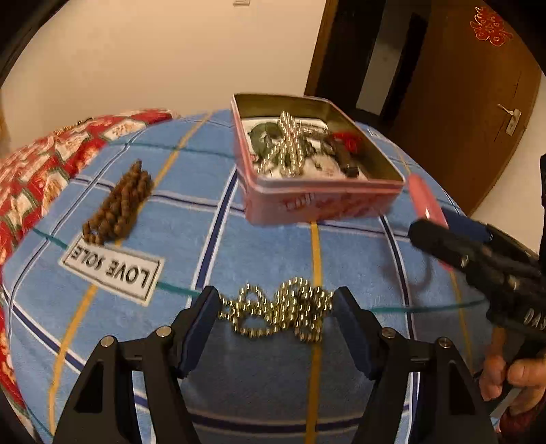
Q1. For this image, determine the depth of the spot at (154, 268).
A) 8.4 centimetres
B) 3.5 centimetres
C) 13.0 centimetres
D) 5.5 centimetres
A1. C) 13.0 centimetres

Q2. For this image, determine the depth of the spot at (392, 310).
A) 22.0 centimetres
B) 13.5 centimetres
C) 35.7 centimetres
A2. B) 13.5 centimetres

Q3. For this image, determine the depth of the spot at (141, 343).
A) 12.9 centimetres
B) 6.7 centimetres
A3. B) 6.7 centimetres

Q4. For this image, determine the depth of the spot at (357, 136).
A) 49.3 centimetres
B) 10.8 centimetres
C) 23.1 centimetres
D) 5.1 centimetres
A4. C) 23.1 centimetres

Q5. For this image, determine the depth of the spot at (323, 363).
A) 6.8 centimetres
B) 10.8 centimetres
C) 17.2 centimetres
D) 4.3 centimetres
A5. B) 10.8 centimetres

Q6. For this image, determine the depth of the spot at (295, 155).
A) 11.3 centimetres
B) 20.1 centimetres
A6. B) 20.1 centimetres

